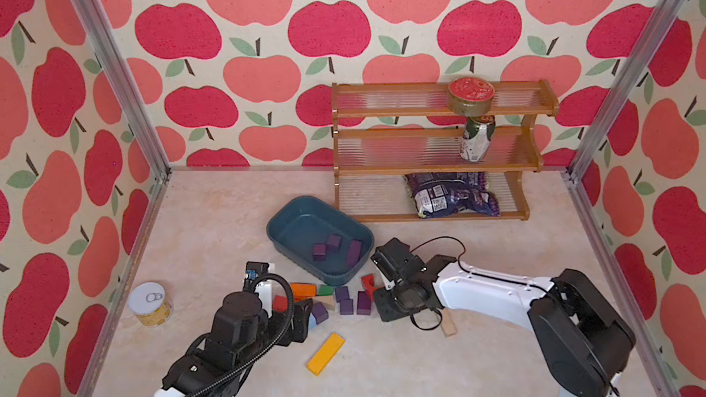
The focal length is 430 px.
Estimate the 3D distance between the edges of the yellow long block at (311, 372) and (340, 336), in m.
0.091
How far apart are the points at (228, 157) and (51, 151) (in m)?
0.489
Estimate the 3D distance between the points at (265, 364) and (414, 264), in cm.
38.2
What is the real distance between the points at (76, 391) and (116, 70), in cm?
70.4
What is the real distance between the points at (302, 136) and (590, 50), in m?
0.729
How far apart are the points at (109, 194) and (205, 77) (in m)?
0.357
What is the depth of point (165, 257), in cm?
106.3
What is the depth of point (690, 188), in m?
0.857
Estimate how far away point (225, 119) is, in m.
1.149
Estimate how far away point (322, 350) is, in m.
0.897
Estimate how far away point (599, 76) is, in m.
1.043
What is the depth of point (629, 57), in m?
0.998
